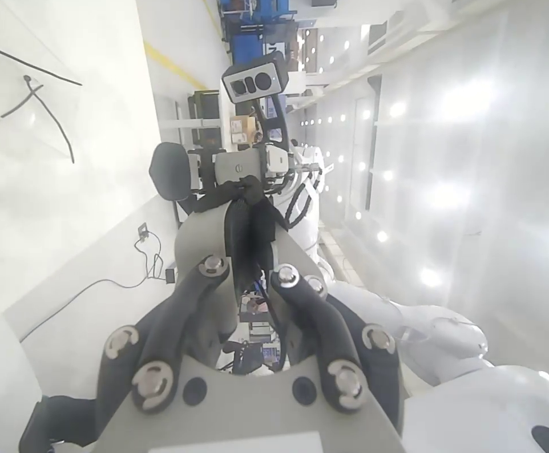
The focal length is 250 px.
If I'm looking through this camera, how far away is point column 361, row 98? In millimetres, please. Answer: I'd say 6152 millimetres.
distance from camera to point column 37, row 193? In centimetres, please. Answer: Approximately 25.1 centimetres.
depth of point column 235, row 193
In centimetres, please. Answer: I'd say 12.9 centimetres.
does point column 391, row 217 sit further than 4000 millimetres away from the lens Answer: Yes
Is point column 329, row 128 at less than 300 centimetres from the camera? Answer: No
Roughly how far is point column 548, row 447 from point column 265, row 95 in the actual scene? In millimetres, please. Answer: About 465 millimetres, straight-line.
